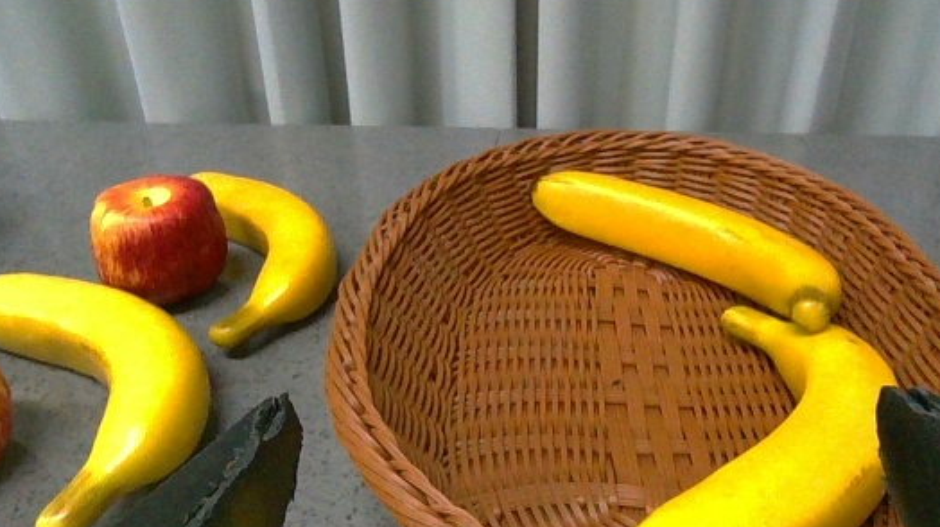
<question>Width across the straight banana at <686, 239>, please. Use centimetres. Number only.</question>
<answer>3.9</answer>
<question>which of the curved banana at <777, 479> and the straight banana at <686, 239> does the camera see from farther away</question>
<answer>straight banana</answer>
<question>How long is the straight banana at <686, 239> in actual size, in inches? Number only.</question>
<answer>6.7</answer>
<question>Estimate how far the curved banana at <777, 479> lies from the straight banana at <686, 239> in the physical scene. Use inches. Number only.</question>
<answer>6.5</answer>
